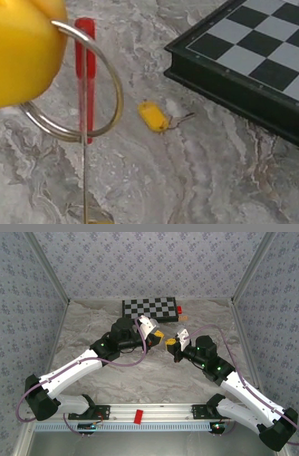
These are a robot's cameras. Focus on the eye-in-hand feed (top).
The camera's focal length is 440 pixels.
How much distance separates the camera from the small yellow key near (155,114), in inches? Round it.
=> approx. 20 in
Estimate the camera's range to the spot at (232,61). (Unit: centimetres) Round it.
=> approx. 51 cm
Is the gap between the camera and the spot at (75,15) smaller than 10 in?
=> no
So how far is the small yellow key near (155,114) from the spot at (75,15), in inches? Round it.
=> approx. 10 in
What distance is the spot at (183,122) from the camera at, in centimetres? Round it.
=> approx. 49 cm
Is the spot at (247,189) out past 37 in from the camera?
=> no
